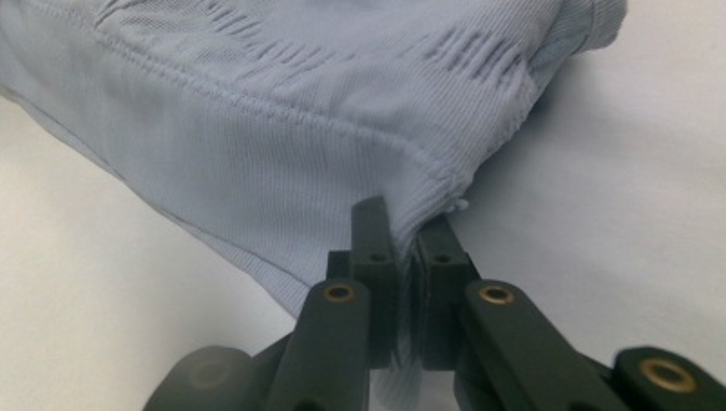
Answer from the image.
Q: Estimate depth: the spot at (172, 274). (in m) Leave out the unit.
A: 0.14
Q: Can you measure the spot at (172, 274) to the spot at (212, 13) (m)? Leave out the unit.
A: 0.10
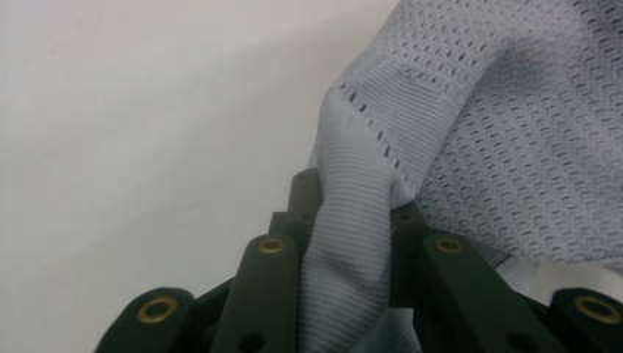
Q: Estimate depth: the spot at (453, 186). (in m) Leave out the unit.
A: 0.12
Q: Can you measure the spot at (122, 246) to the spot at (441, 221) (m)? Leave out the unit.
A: 0.13
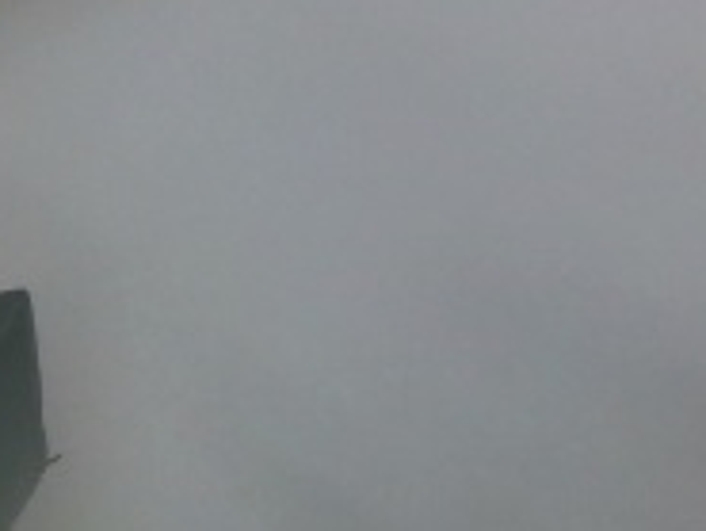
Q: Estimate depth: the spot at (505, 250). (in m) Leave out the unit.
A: 0.21
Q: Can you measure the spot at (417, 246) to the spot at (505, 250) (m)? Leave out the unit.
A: 0.02
